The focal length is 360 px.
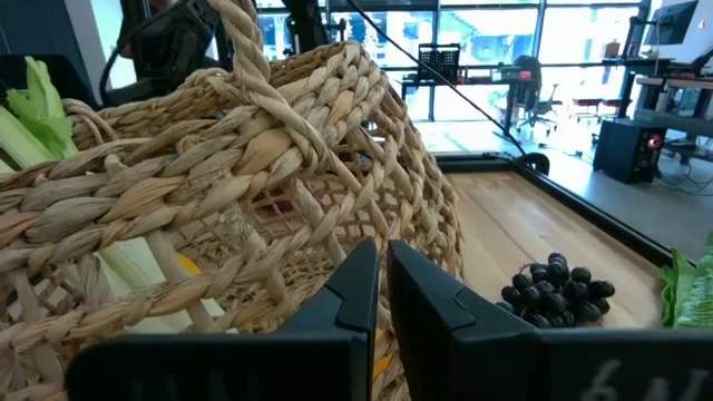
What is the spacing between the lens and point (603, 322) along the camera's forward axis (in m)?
0.319

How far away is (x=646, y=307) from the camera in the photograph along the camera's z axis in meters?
0.335

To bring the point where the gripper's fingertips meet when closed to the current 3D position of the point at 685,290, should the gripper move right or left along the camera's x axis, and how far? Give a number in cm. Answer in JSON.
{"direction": "right", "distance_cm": 29.9}

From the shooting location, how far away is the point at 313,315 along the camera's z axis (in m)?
0.062

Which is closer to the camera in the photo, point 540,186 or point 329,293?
point 329,293

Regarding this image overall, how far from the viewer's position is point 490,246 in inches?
17.99

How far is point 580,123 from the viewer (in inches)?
143.59

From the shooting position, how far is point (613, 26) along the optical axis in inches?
136.59

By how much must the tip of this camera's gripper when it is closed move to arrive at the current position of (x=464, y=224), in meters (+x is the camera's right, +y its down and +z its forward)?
(0.143, 0.014, 0.411)

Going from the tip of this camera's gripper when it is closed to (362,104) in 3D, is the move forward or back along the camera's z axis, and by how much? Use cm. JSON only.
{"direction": "forward", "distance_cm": 4.0}

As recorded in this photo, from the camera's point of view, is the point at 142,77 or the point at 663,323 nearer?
the point at 663,323

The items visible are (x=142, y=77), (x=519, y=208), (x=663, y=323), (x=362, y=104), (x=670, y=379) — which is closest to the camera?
(x=670, y=379)

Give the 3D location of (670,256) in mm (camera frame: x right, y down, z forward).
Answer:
(350, 61, 400)

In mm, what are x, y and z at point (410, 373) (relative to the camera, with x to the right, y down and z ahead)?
(12, 39, 82)

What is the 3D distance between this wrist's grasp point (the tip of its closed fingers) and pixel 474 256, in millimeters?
351

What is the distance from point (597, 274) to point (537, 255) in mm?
63

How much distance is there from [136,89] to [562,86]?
4.071 meters

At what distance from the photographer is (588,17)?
3.459 meters

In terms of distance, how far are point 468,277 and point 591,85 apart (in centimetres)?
408.5

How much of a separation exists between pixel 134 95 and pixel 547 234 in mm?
535

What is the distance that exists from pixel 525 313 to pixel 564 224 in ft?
0.819

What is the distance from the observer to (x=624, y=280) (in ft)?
1.239

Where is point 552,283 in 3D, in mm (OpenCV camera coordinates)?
(185, 77, 341)

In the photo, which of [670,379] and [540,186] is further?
[540,186]

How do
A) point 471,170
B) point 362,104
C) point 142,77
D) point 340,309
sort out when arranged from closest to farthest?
1. point 340,309
2. point 362,104
3. point 142,77
4. point 471,170

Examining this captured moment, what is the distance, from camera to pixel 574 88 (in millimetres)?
3602

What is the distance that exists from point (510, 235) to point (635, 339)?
0.481 metres
